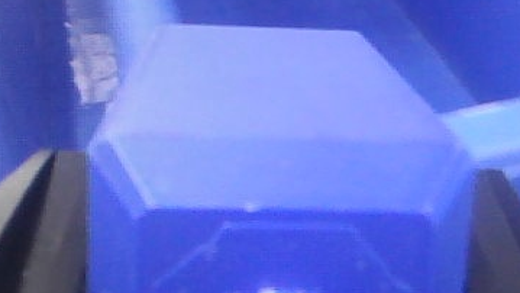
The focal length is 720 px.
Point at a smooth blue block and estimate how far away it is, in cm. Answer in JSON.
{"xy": [281, 190], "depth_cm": 7.2}
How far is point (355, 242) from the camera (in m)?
0.07
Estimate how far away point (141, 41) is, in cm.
60.2
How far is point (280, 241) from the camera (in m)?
0.07
